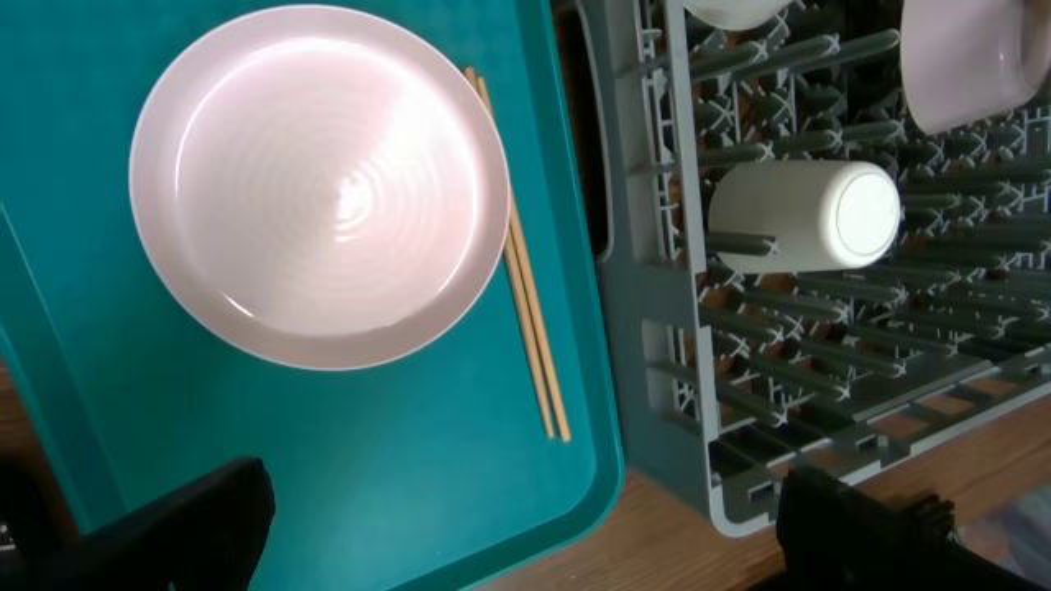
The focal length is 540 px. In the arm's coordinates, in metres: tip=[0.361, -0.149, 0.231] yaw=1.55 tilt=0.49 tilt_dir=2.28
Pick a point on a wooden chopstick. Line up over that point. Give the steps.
Wooden chopstick: at (523, 284)
Spot straight below the gripper: (378, 302)
Error right in the picture ≈ 0.090 m
Error up in the picture ≈ 0.008 m
Picture right, in the arm's axes = (cos(yaw), sin(yaw)) = (cos(1.55), sin(1.55)) = (0.021, 1.000)
Picture up, in the arm's axes = (-sin(yaw), cos(yaw)) = (-1.000, 0.021)
Move = error right · picture right + error up · picture up = 0.090 · (0.021, 1.000) + 0.008 · (-1.000, 0.021) = (-0.006, 0.090) m
Target = tip + move = (0.361, -0.149) + (-0.006, 0.090) = (0.355, -0.059) m
Length of the move = √((-0.006)² + 0.090²) = 0.090 m
Lined up before moving (within 0.02 m)? 0.090 ≥ 0.02, so no
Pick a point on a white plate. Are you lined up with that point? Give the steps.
White plate: at (319, 174)
Spot straight below the gripper: (378, 302)
Error right in the picture ≈ -0.029 m
Error up in the picture ≈ 0.071 m
Picture right, in the arm's axes = (cos(yaw), sin(yaw)) = (cos(1.55), sin(1.55)) = (0.021, 1.000)
Picture up, in the arm's axes = (-sin(yaw), cos(yaw)) = (-1.000, 0.021)
Move = error right · picture right + error up · picture up = -0.029 · (0.021, 1.000) + 0.071 · (-1.000, 0.021) = (-0.072, -0.028) m
Target = tip + move = (0.361, -0.149) + (-0.072, -0.028) = (0.289, -0.177) m
Length of the move = √((-0.072)² + (-0.028)²) = 0.077 m
Lined up (within 0.02 m)? 0.077 ≥ 0.02, so no
